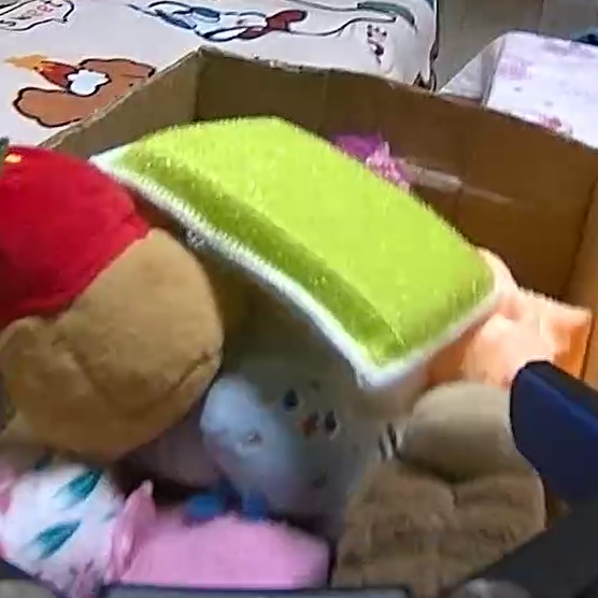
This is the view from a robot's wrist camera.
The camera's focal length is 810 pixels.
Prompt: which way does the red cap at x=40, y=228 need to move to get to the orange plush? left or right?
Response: right

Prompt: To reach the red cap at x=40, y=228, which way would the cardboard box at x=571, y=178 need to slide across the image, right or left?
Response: left

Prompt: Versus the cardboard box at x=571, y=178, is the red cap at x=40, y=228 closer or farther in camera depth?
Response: closer

